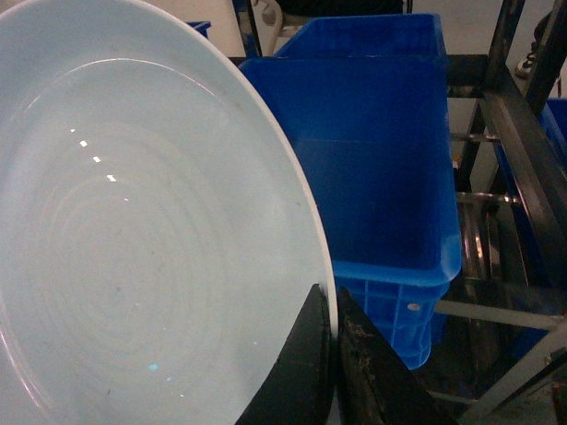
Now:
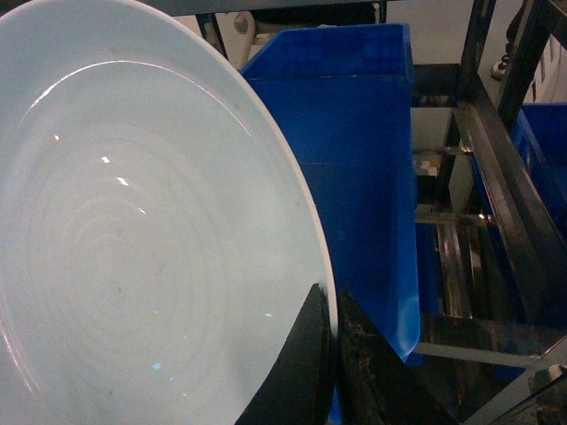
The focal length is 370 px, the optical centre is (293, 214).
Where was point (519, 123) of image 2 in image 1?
[544, 117]
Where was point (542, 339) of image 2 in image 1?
[566, 302]
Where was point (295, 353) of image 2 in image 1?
on the gripper
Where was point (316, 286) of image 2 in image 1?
on the gripper
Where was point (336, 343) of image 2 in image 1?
on the gripper
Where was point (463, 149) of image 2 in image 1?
[488, 137]
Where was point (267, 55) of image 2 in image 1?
[301, 40]
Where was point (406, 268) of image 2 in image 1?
[447, 213]
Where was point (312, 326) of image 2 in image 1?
on the gripper
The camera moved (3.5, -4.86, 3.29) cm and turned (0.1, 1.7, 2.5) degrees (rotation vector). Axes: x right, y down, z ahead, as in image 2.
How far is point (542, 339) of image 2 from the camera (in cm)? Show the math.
Match in image 1: (566, 302)
Lens distortion: small
Without the rotation = (566, 302) rotated by (-0.1, -1.7, -2.5) degrees = (553, 289)
Shift in y = 289 - 339 = -50 px
Pixels from centre = 289 - 214 = 75 px
Depth = (focal length * move down - pixels from centre * move ahead) / shift = (370 * (-4.86) - 75 * 3.29) / (-50) = (-1798.2 - 246.75) / (-50) = -2044.95 / (-50) = 40.9 cm
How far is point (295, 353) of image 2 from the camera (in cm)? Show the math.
Match in image 1: it moves with the camera, so can't triangulate
Depth: about 7.2 cm
